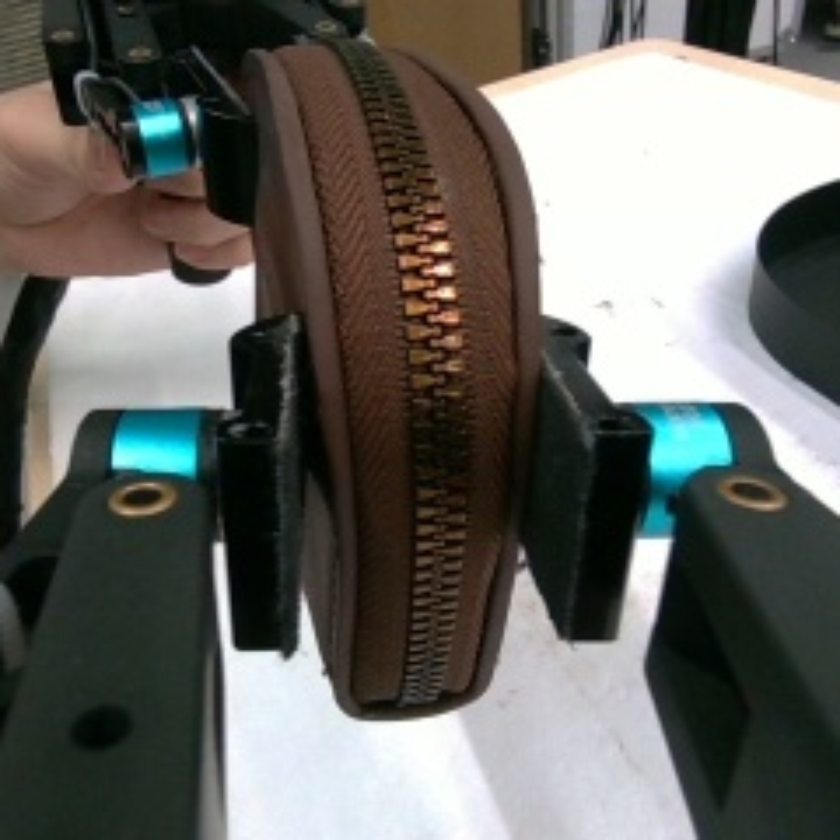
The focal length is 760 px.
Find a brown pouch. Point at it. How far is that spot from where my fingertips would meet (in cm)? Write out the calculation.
Where the fingertips would meet: at (401, 477), depth ≈ 11.2 cm
Brown pouch: at (397, 246), depth ≈ 9.6 cm
Forward = object depth - fingertip depth = 9.6 - 11.2 = -1.6 cm
Right of the fingertips ≈ -0.2 cm
Down from the fingertips ≈ -3.0 cm
Distance = sqrt(forward^2 + right^2 + down^2) = sqrt((-1.6)^2 + (-0.2)^2 + (-3.0)^2) = 3.4 cm
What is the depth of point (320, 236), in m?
0.096
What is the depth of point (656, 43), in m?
0.643
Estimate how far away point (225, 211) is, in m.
0.167
